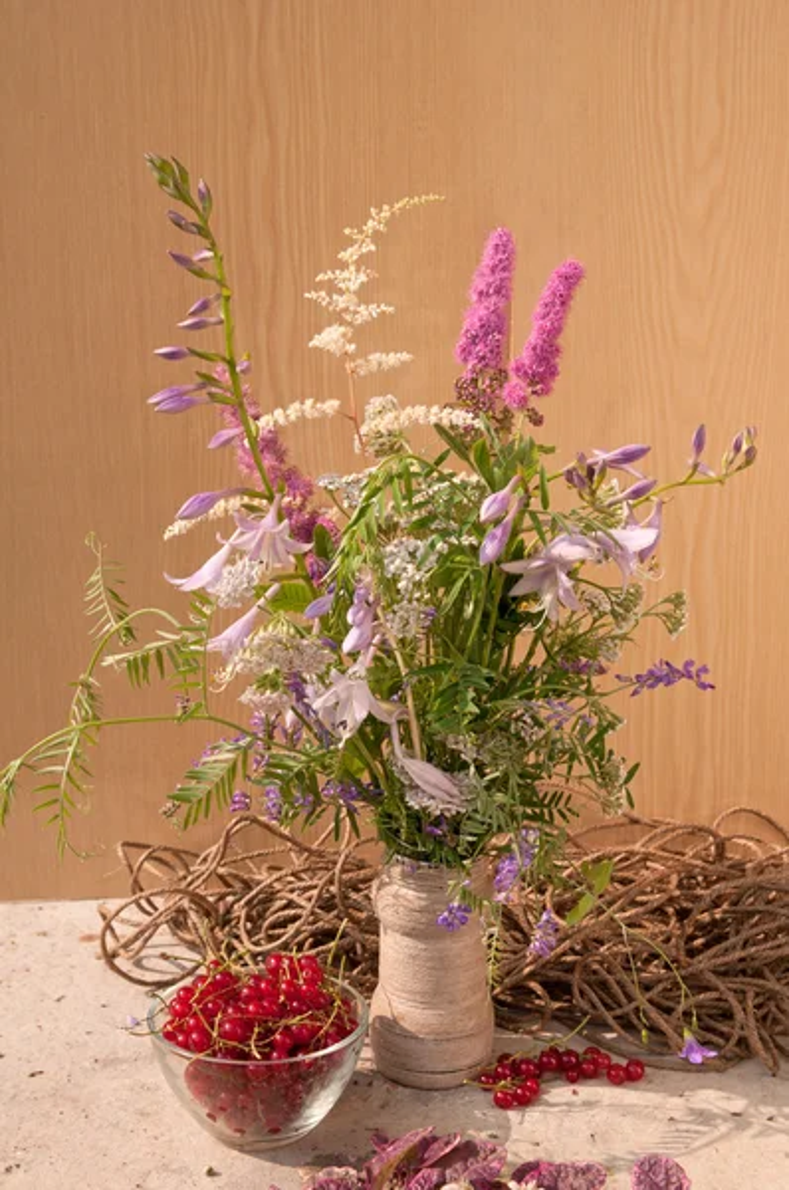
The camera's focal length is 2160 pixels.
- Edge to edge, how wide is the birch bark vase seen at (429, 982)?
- It measures about 6.0 cm.
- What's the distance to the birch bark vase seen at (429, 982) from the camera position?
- 118.6 cm from the camera.
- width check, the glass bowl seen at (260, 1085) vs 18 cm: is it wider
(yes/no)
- no
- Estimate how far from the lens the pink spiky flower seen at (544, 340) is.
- I'd say 111.7 cm.
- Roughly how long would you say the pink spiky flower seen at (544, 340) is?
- 8.1 cm, roughly.
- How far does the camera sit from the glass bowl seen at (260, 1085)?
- About 109.9 cm from the camera.
